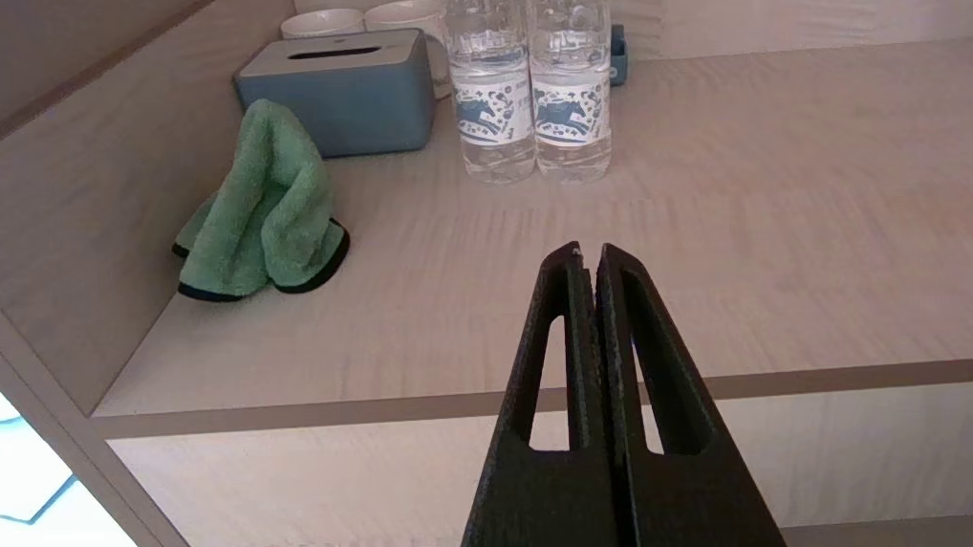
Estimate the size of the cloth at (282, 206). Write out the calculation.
True span ≈ 12.2 cm
Edge pixels: (231, 300), (315, 147)
Span in the image = √((315 - 231)² + (300 - 147)²) = 175 px
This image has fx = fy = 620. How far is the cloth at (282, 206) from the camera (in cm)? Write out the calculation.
Distance = focal length × true span / span in the image = 620 × 12.2 / 175 = 43.2 cm
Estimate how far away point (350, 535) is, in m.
0.425
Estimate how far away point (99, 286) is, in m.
0.377
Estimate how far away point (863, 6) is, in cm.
72.3
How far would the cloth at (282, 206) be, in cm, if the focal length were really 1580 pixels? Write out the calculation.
Distance = focal length × true span / span in the image = 1580 × 12.2 / 175 = 110.1 cm
